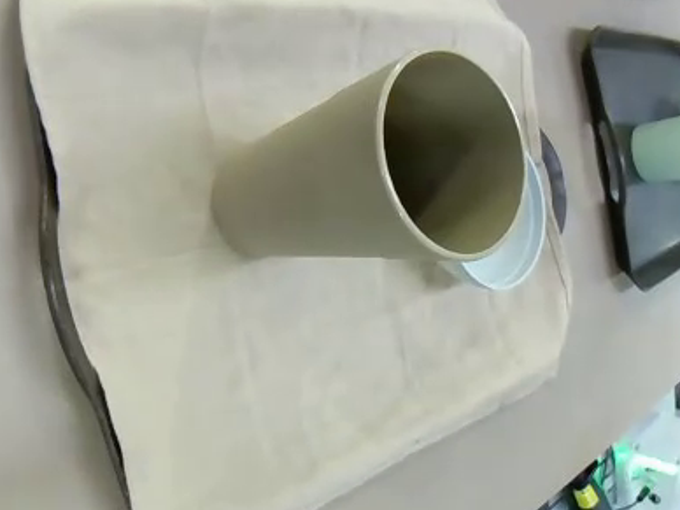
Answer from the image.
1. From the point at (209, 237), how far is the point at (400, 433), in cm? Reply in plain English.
The point at (209, 237) and the point at (400, 433) sit about 19.7 centimetres from each other.
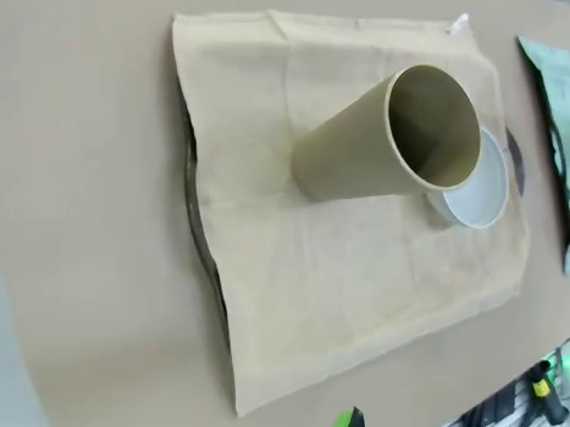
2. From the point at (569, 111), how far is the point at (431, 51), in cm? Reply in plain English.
The point at (569, 111) and the point at (431, 51) sit about 33.7 centimetres from each other.
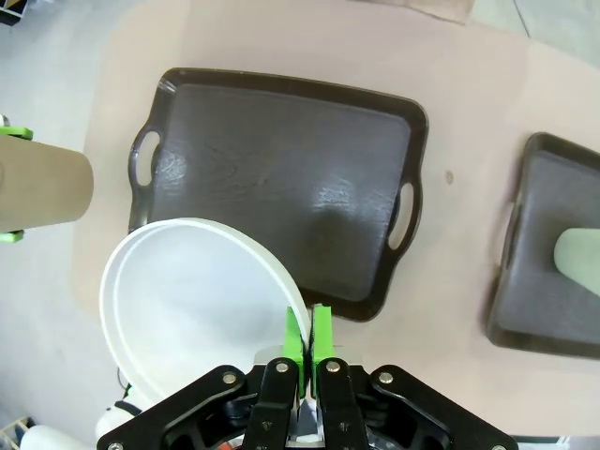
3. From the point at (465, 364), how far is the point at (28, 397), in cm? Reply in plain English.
The point at (465, 364) and the point at (28, 397) sit about 302.3 centimetres from each other.
